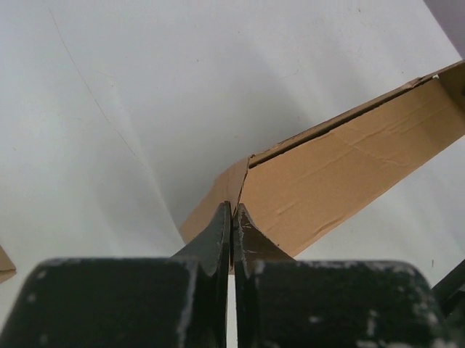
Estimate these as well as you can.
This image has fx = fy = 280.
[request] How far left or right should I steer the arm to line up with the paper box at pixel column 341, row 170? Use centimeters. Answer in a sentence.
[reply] Laterally, the paper box at pixel column 341, row 170 lies away from the gripper tips by 8.4 centimetres right.
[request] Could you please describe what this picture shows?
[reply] A dark gripper is at the edge of a brown cardboard box on a pale grey surface, with another bit of brown cardboard just in view at the left.
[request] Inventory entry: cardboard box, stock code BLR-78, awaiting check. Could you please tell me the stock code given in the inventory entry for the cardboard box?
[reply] The stock code given is BLR-78.
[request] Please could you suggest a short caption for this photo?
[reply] Gripper at a cardboard box's edge
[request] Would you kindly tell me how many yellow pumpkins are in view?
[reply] None are in view.
